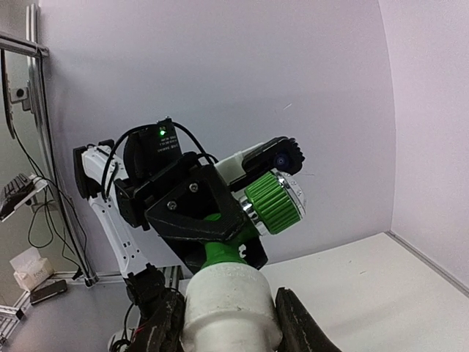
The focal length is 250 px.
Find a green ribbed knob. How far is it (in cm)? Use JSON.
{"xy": [271, 201], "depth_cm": 15.1}
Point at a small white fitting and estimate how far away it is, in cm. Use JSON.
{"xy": [230, 309], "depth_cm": 7.3}
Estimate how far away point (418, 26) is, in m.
0.465
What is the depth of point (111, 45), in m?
0.557
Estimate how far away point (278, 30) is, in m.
0.590
